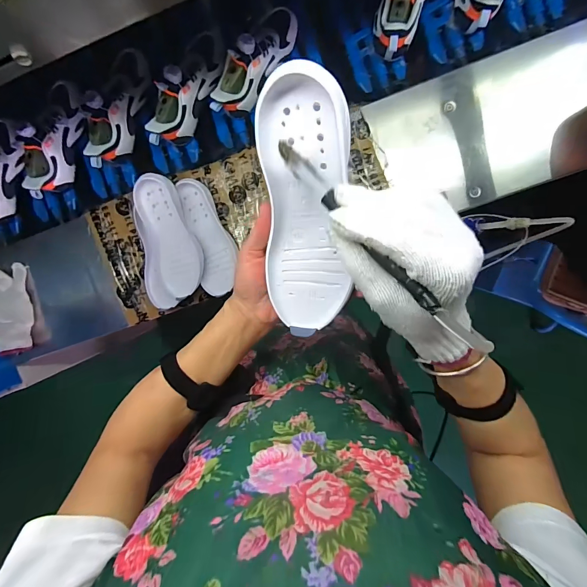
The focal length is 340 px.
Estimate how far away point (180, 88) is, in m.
0.57
